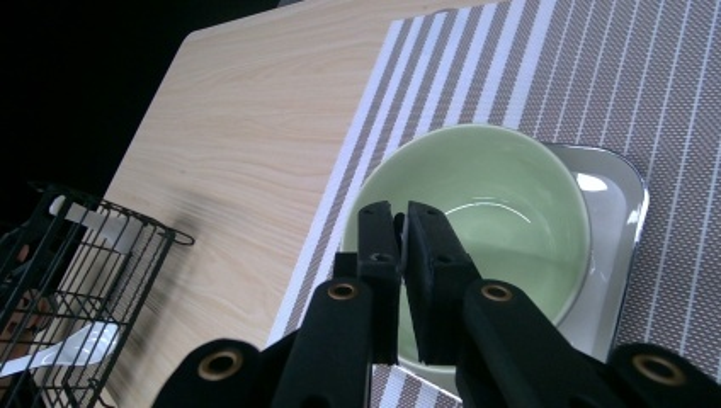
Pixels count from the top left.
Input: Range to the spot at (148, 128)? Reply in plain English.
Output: The spot at (148, 128) is at a depth of 0.625 metres.
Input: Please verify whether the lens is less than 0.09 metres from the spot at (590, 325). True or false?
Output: False
